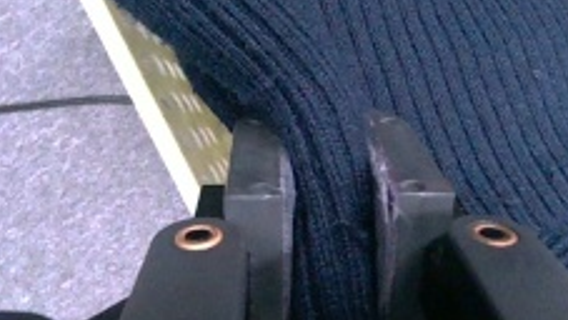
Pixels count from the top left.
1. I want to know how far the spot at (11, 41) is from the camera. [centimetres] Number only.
90.1
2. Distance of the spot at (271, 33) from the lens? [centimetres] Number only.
10.4
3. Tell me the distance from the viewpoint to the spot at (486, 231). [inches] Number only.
3.1
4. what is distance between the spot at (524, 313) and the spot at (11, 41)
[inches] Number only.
38.9
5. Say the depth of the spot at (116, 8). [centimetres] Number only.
18.3
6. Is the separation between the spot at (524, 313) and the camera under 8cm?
yes
